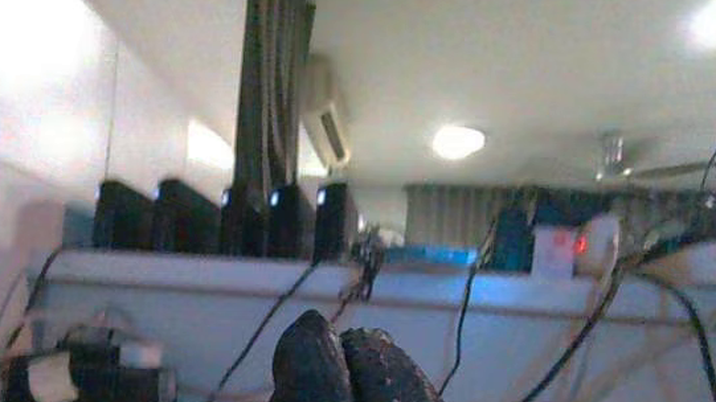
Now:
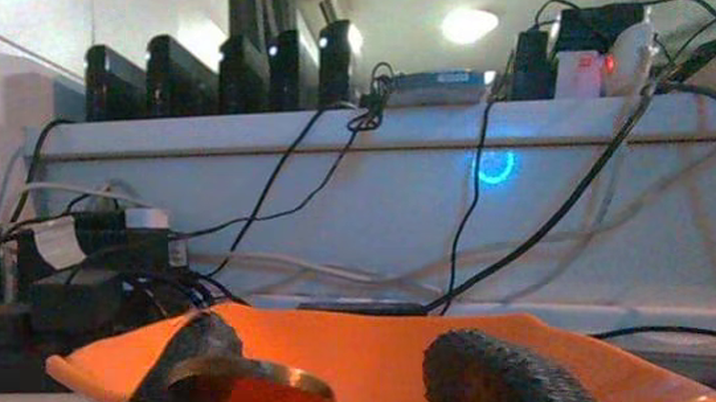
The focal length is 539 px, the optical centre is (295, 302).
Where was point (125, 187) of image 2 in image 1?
[123, 314]
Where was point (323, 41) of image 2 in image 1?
[321, 198]
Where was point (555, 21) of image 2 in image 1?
[531, 201]
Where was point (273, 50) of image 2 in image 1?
[274, 200]
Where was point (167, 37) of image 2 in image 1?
[176, 181]
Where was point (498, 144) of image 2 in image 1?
[480, 309]
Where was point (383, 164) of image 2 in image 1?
[371, 318]
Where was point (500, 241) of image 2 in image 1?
[481, 401]
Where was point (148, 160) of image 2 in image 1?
[148, 292]
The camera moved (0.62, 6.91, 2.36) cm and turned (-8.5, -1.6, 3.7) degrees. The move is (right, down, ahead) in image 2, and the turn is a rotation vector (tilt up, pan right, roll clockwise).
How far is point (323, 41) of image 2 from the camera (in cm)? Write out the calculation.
Same point in image 1: (321, 198)
Lens distortion: small
Without the rotation = (321, 198) rotated by (8.5, 1.6, -3.7) degrees = (328, 110)
Shift in y = 110 - 41 = 69 px
Pixels from centre = 110 - 302 = -192 px
Depth = (focal length * move down - pixels from centre * move ahead) / shift = (539 * 6.91 - (-192) * 2.36) / 69 = (3724.49 - (-453.12)) / 69 = 4177.61 / 69 = 60.5 cm
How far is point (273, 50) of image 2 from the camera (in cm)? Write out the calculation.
Same point in image 1: (274, 200)
Lens distortion: small
Without the rotation = (274, 200) rotated by (8.5, 1.6, -3.7) degrees = (279, 115)
Shift in y = 115 - 50 = 65 px
Pixels from centre = 115 - 302 = -187 px
Depth = (focal length * move down - pixels from centre * move ahead) / shift = (539 * 6.91 - (-187) * 2.36) / 65 = (3724.49 - (-441.32)) / 65 = 4165.81 / 65 = 64.1 cm
